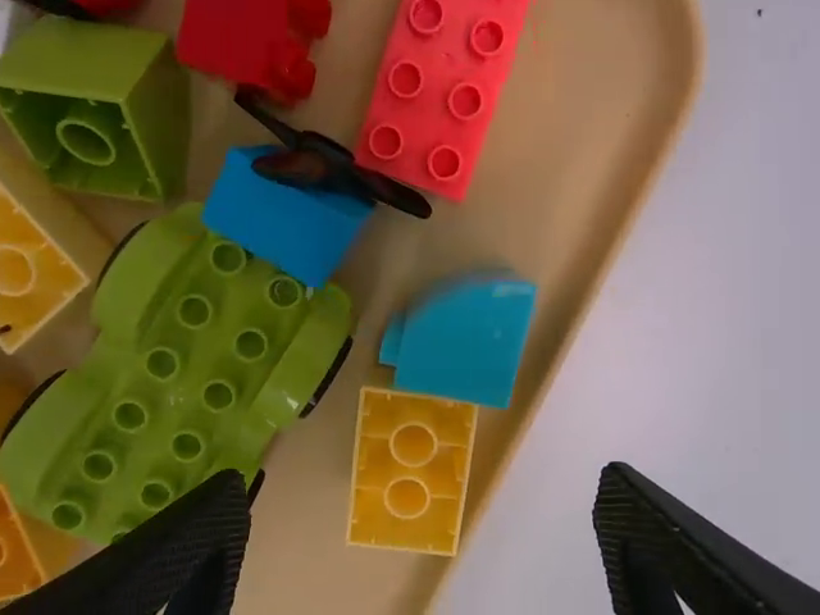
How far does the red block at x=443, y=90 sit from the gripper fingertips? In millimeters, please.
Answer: roughly 100 mm
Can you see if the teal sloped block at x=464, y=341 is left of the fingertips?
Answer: No
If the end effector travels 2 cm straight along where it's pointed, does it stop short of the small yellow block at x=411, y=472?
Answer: Yes
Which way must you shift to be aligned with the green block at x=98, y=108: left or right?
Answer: Left!
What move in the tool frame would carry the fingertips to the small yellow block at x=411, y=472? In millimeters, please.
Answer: Move the gripper 3 mm left, 30 mm down and 37 mm forward.
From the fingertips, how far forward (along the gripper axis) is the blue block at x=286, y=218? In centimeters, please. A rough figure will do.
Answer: Something like 4 cm.
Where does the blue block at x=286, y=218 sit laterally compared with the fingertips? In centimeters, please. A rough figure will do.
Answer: My estimate is 3 cm left.
